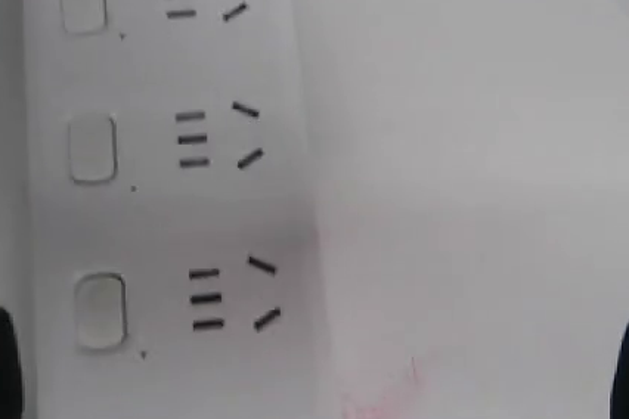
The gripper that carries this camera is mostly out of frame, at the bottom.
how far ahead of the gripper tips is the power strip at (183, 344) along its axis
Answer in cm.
5.5 centimeters.

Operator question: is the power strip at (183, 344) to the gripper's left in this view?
Yep.

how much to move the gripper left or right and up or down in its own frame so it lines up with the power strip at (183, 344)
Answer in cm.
Left: 3.2 centimeters and down: 2.3 centimeters.

